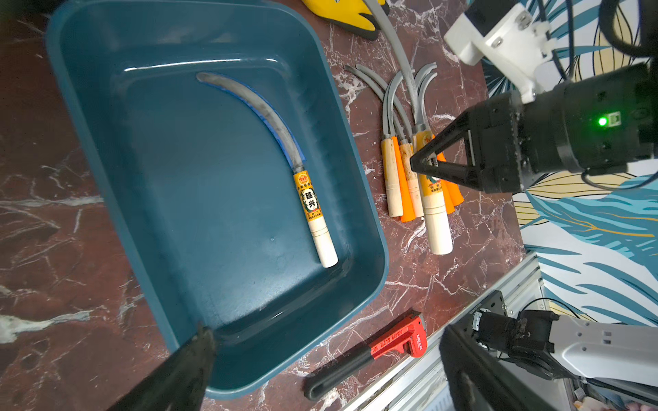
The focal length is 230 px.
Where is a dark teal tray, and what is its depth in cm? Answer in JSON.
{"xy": [190, 169], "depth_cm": 26.5}
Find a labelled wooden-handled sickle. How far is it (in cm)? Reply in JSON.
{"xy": [220, 82], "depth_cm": 28.6}
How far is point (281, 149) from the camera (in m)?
0.316
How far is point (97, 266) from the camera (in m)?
0.225
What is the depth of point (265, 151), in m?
0.307
